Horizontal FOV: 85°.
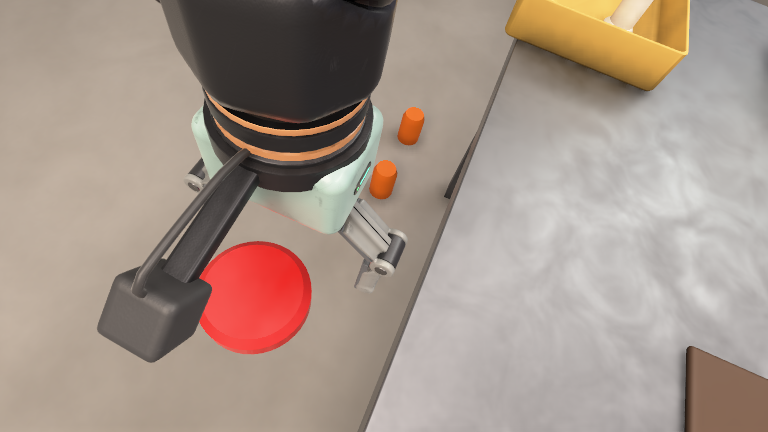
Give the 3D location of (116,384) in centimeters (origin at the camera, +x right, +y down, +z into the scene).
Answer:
(-58.0, 36.6, 90.5)

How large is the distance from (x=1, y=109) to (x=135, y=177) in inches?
17.72

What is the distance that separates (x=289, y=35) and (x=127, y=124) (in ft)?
4.45

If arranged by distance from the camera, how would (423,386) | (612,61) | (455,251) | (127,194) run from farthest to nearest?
(127,194) → (612,61) → (455,251) → (423,386)

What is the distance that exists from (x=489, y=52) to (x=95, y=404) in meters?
1.64

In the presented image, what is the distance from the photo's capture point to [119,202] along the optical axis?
3.628 ft

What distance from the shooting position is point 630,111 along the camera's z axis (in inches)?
19.62

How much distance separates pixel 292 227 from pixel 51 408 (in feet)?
2.09

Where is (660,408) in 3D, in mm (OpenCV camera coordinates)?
(220, 153, 331)

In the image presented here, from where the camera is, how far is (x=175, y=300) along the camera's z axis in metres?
0.13

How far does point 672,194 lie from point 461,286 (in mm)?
270

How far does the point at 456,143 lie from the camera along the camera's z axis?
138.6cm

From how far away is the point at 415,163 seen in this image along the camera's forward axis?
1319 mm

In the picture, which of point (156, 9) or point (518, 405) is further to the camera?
point (156, 9)

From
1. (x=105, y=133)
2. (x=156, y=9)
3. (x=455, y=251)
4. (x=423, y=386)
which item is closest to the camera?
(x=423, y=386)

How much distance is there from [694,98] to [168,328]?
63.7cm

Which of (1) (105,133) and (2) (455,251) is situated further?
(1) (105,133)

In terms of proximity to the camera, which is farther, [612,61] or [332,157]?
[612,61]

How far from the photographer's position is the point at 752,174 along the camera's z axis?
47.8cm

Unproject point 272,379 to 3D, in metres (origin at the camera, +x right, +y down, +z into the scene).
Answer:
(-0.256, 0.375, 0.957)

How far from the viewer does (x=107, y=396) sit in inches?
35.12

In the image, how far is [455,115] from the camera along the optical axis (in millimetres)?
1446

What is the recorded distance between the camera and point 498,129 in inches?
17.75
